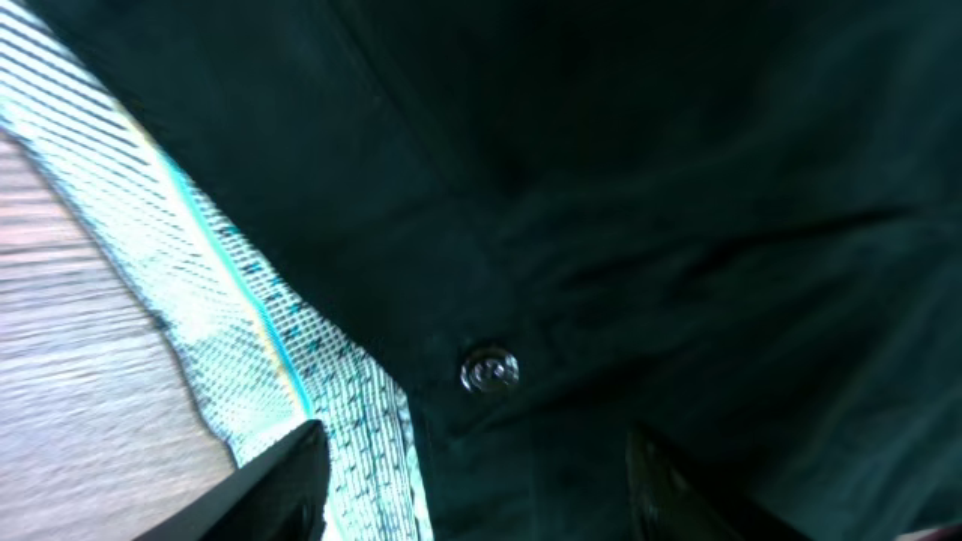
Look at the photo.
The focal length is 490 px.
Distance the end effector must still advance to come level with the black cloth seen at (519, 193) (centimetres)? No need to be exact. 5 cm
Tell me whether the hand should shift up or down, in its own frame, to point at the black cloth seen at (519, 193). up
